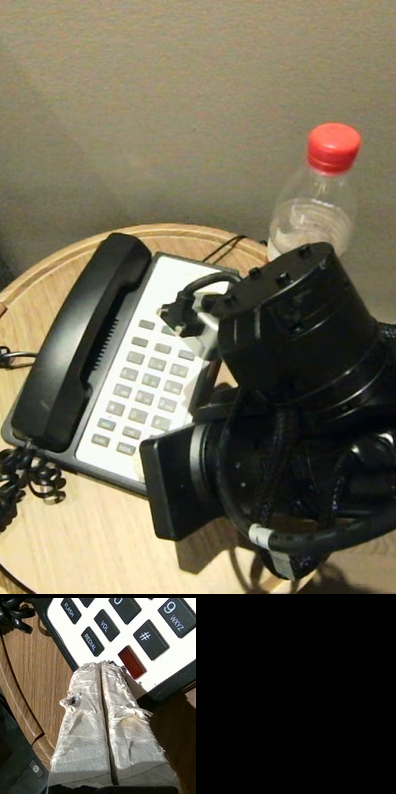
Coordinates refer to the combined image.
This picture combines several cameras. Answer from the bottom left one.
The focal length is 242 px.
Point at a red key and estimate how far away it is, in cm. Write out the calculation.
Location: (132, 661)
Opposite edges: (123, 649), (141, 676)
Size in pixels = sqrt((141 - 123)^2 + (676 - 649)^2) = 32 px
True size: about 1.6 cm
Depth = focal length * true size / size in pixels = 242 * 1.6 / 32 = 12.1 cm
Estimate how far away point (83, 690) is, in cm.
10.0
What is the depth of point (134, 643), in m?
0.115
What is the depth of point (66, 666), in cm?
19.0
